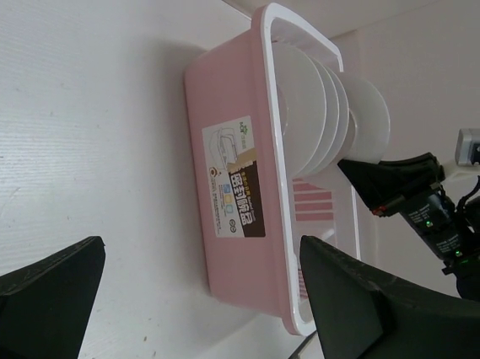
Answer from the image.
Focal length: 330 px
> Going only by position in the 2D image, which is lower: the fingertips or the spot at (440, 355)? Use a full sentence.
The spot at (440, 355) is lower in the 2D image.
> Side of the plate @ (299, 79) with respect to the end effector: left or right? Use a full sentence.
The lateral correction needed for the plate @ (299, 79) is to the right.
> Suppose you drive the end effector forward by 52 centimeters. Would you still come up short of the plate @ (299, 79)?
no
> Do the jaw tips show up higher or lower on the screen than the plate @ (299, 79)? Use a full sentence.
In the photo, the jaw tips appear lower than the plate @ (299, 79).
